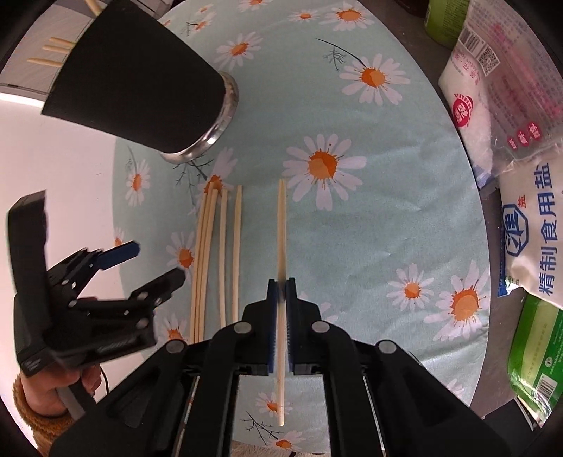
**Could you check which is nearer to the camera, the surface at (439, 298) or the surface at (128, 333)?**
surface at (128, 333)

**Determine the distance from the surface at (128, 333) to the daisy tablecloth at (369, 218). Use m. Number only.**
0.181

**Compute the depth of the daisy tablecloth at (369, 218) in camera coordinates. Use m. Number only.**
0.145

